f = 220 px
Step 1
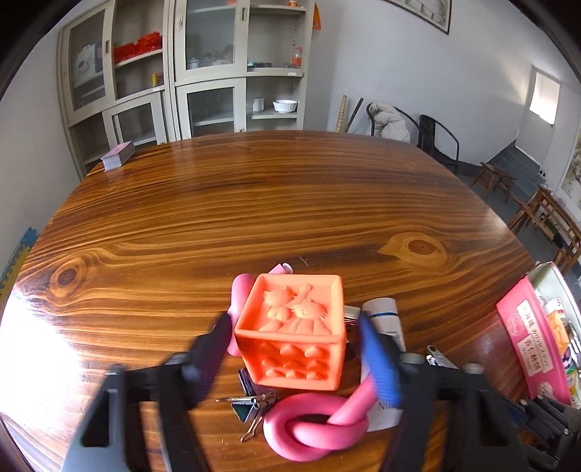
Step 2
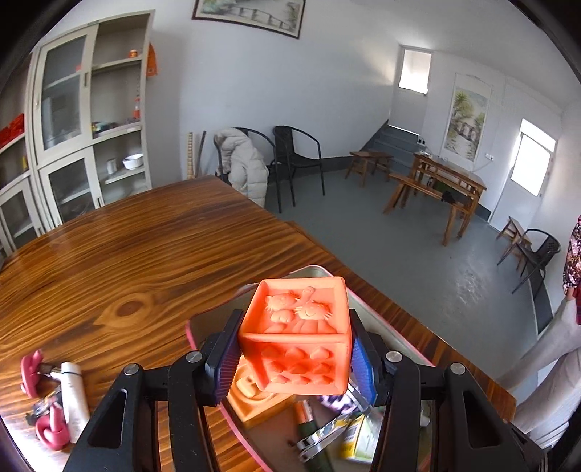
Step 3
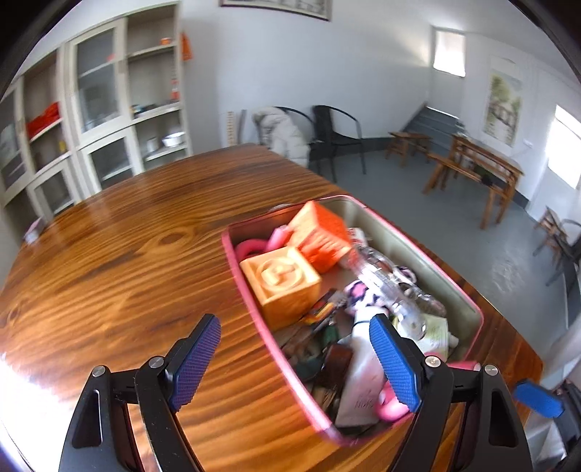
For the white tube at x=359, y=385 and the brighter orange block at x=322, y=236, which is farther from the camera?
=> The brighter orange block.
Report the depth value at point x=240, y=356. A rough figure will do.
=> Roughly 192 millimetres.
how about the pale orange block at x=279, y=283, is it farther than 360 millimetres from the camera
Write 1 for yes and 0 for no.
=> 0
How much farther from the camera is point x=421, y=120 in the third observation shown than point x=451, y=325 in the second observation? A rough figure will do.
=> 1813 millimetres.
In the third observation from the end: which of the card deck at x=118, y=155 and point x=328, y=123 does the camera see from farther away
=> Point x=328, y=123.
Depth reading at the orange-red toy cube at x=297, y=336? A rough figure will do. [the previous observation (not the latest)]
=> Roughly 94 millimetres.
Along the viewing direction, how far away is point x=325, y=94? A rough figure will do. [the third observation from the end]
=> Roughly 1465 millimetres.
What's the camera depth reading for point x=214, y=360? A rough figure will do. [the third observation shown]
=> Roughly 187 millimetres.
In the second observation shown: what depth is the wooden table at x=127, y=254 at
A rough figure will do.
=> Roughly 334 millimetres.
